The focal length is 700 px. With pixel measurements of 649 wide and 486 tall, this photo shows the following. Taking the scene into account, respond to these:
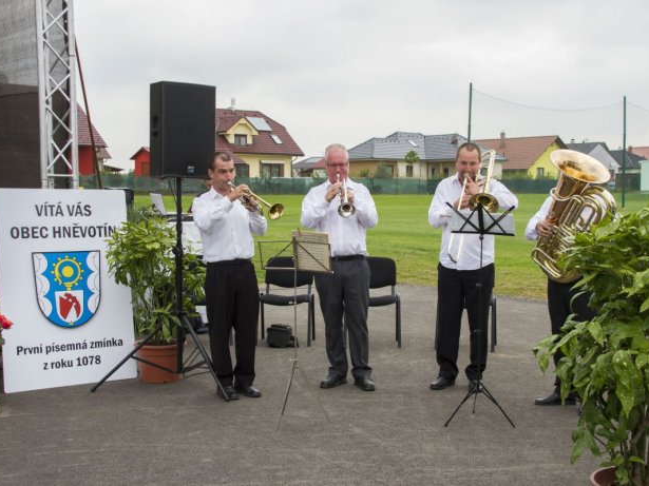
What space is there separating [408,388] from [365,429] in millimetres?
1133

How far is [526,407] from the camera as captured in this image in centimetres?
538

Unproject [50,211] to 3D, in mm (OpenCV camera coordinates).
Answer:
(-2397, -277, 6115)

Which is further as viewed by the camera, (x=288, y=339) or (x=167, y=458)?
(x=288, y=339)

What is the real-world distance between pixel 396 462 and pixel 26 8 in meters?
5.63

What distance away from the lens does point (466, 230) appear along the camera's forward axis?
514 centimetres

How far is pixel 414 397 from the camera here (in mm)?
5639

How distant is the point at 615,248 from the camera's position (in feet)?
9.67

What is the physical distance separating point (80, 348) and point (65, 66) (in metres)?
2.74

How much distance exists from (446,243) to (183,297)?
2.42 m

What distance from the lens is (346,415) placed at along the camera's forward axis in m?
5.21

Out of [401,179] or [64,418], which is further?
[401,179]

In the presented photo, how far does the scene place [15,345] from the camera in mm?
5884

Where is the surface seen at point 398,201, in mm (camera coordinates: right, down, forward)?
(4167, -2321, 39197)

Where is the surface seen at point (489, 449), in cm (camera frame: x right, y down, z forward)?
(106, 133, 447)

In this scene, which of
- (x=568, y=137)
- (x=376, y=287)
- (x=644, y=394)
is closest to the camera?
(x=644, y=394)

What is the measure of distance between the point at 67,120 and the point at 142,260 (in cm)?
186

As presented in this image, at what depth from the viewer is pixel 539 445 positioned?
4.55m

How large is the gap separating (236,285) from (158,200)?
4.34 metres

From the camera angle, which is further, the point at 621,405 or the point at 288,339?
the point at 288,339

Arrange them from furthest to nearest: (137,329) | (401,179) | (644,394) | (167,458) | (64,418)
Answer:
(401,179), (137,329), (64,418), (167,458), (644,394)

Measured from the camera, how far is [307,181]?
4030 cm

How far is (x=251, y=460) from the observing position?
14.2ft
